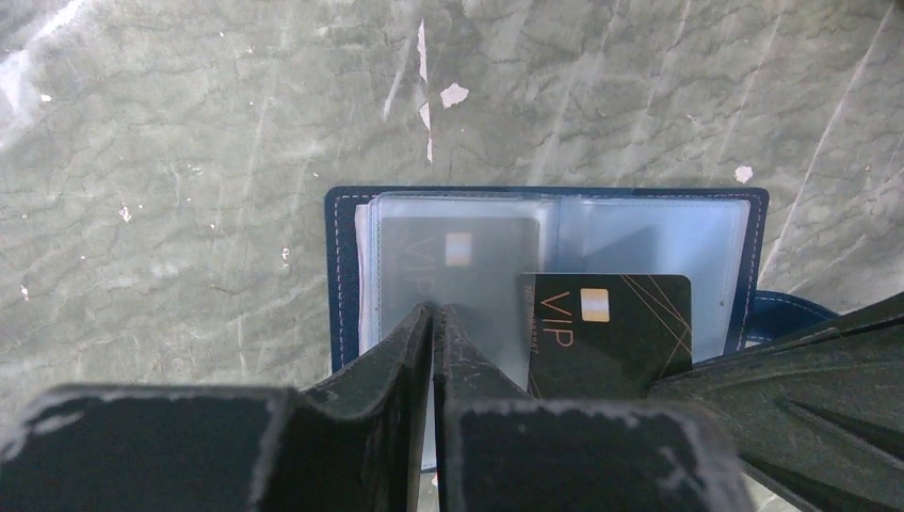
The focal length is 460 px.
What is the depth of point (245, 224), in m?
0.143
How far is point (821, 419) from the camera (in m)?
0.115
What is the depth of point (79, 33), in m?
0.124
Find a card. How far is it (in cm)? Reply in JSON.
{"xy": [607, 324], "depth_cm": 14.2}
